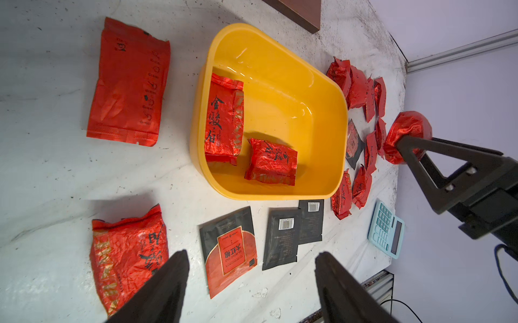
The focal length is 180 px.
<question>In the image, should the pale blue calculator move up or down to reach the yellow box at <295, 105>?</question>
<answer>up</answer>
<question>From the camera's viewpoint, does the yellow box at <295, 105> sit closer or farther than the pale blue calculator?</question>
<answer>closer</answer>
<question>Across the image, toward the pale blue calculator, which way does the red pouch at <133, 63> need to go? Left or right?</question>
<answer>right</answer>
<question>one word, left or right: which side of the red pouch is the yellow box at <295, 105> on in the picture?</question>
<answer>right</answer>
<question>Which vertical direction in the image is the pale blue calculator from the red pouch? Answer up or down.</question>
<answer>down</answer>
<question>Is the red pouch farther from or closer to the camera than the pale blue calculator? State which.</question>
<answer>closer</answer>
